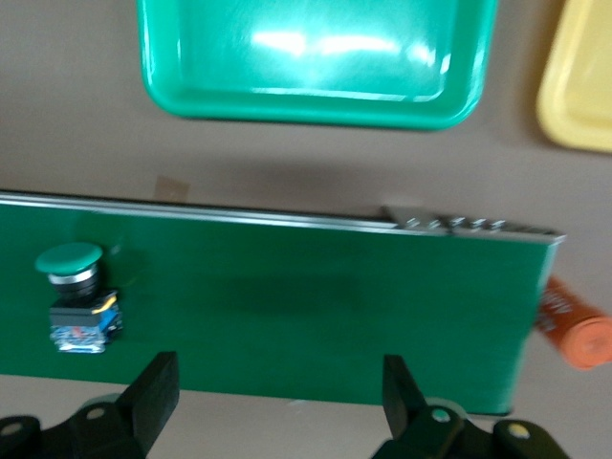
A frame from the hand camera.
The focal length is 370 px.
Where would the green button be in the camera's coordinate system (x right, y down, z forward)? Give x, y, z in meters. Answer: (-0.165, 0.019, 0.252)
